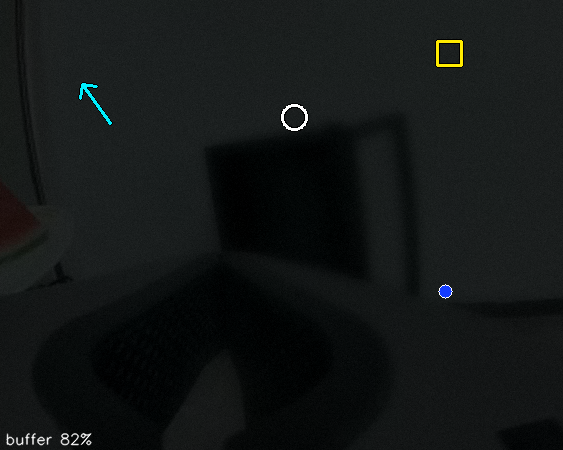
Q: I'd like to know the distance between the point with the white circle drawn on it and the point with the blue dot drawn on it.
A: roughly 1147 millimetres
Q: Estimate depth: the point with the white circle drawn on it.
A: roughly 1409 millimetres
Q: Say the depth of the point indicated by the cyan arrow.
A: roughly 767 millimetres
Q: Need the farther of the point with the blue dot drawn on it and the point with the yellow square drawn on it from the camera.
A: the point with the blue dot drawn on it
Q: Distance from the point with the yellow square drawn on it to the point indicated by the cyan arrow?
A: roughly 1427 millimetres
